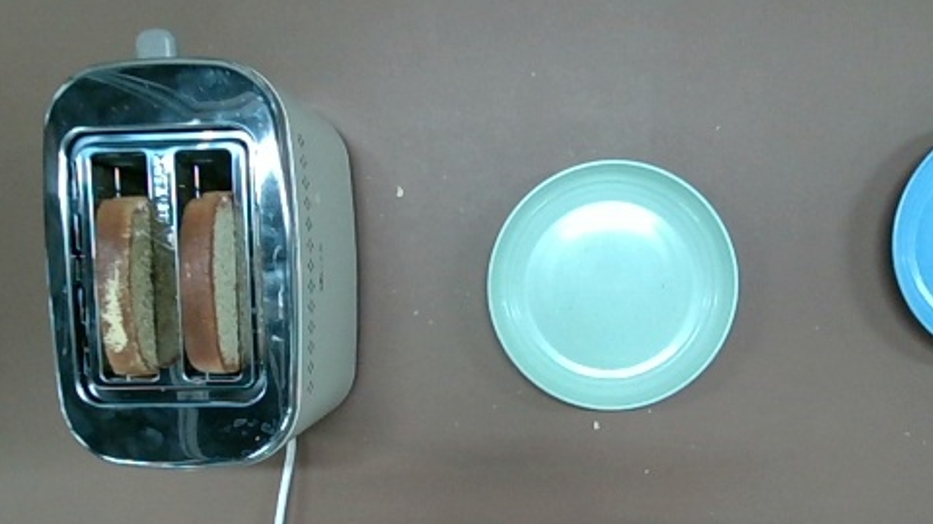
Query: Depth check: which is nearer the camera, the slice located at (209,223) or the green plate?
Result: the slice
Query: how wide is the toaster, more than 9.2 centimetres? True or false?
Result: true
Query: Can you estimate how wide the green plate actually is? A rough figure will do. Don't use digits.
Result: twenty centimetres
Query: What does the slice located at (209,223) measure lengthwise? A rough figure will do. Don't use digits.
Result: ten centimetres
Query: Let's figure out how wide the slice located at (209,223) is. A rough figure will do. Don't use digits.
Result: three centimetres
